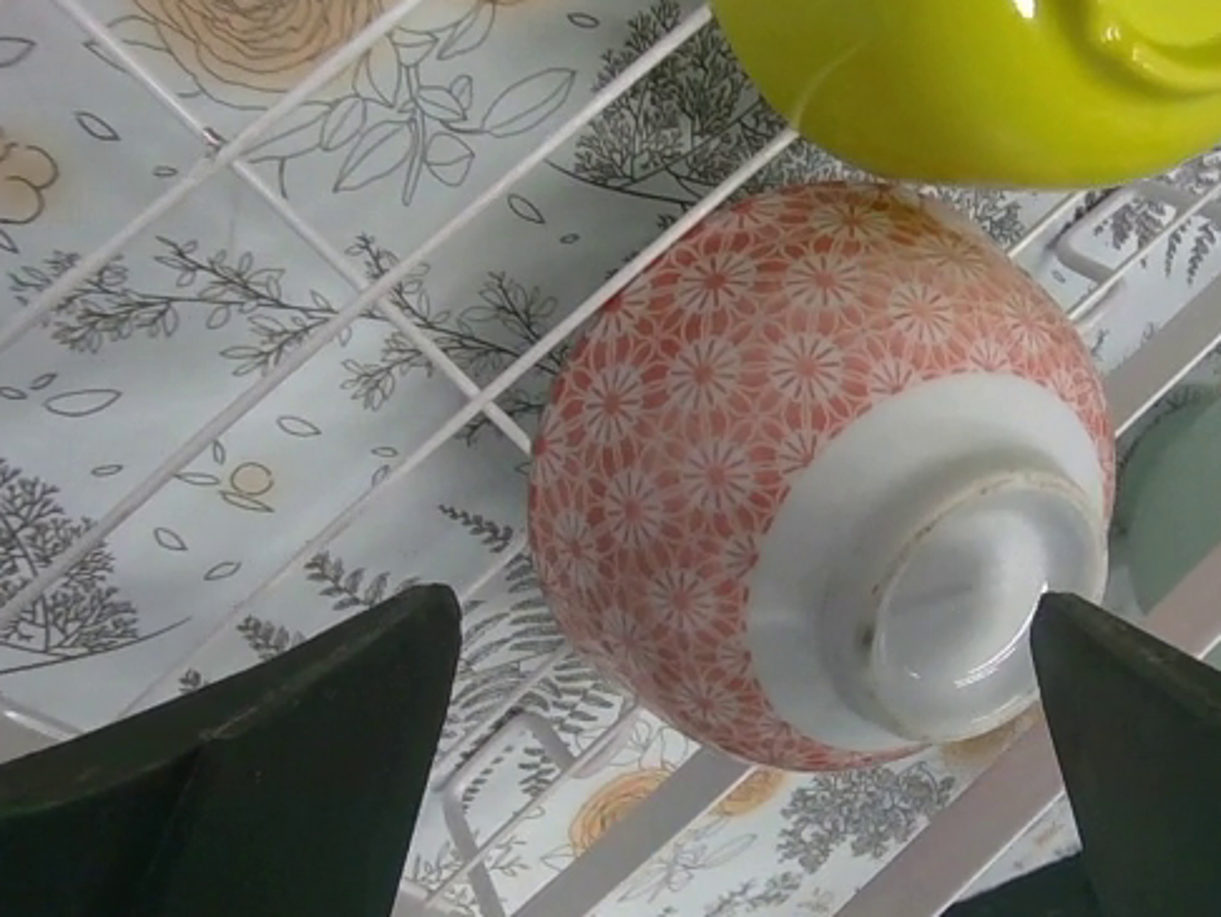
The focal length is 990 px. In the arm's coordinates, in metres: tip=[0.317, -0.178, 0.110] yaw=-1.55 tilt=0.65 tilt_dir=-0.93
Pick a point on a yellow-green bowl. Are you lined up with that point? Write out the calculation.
Yellow-green bowl: pixel (991, 28)
Spot straight below the gripper: (742, 608)
Offset right in the picture ≈ 0.036 m
Offset up in the picture ≈ 0.078 m
Picture right, in the arm's axes = (cos(yaw), sin(yaw)) = (cos(-1.55), sin(-1.55)) = (0.021, -1.000)
Picture up, in the arm's axes = (-sin(yaw), cos(yaw)) = (1.000, 0.021)
Move = offset right · picture right + offset up · picture up = 0.036 · (0.021, -1.000) + 0.078 · (1.000, 0.021) = (0.079, -0.034) m
New position = tip + move = (0.317, -0.178) + (0.079, -0.034) = (0.396, -0.212) m
Distance to move = √(0.079² + (-0.034)²) = 0.086 m
Lined up (within 0.02 m)? 0.086 ≥ 0.02, so no
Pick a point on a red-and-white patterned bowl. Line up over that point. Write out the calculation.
Red-and-white patterned bowl: pixel (825, 455)
Spot straight below the gripper: (742, 608)
Offset right in the picture ≈ 0.013 m
Offset up in the picture ≈ 0.022 m
Picture right, in the arm's axes = (cos(yaw), sin(yaw)) = (cos(-1.55), sin(-1.55)) = (0.021, -1.000)
Picture up, in the arm's axes = (-sin(yaw), cos(yaw)) = (1.000, 0.021)
Move = offset right · picture right + offset up · picture up = 0.013 · (0.021, -1.000) + 0.022 · (1.000, 0.021) = (0.022, -0.013) m
New position = tip + move = (0.317, -0.178) + (0.022, -0.013) = (0.339, -0.191) m
Distance to move = √(0.022² + (-0.013)²) = 0.026 m
Lined up to begin with (within 0.02 m)? 0.026 ≥ 0.02, so no
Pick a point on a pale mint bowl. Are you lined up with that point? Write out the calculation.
Pale mint bowl: pixel (1204, 466)
Spot straight below the gripper: (742, 608)
Offset right in the picture ≈ 0.191 m
Offset up in the picture ≈ -0.052 m, after correcting for the viewing angle (in raw pixels, the point is above the landing spot)
Picture right, in the arm's axes = (cos(yaw), sin(yaw)) = (cos(-1.55), sin(-1.55)) = (0.021, -1.000)
Picture up, in the arm's axes = (-sin(yaw), cos(yaw)) = (1.000, 0.021)
Move = offset right · picture right + offset up · picture up = 0.191 · (0.021, -1.000) + (-0.052) · (1.000, 0.021) = (-0.048, -0.192) m
New position = tip + move = (0.317, -0.178) + (-0.048, -0.192) = (0.269, -0.370) m
Distance to move = √((-0.048)² + (-0.192)²) = 0.198 m
Lined up (within 0.02 m)? 0.198 ≥ 0.02, so no
